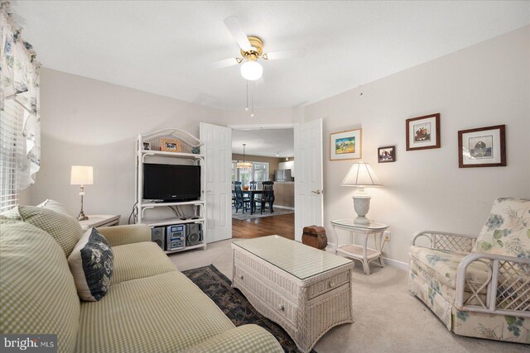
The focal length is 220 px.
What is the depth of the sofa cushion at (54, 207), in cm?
173.1
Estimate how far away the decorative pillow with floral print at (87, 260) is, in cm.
113.2
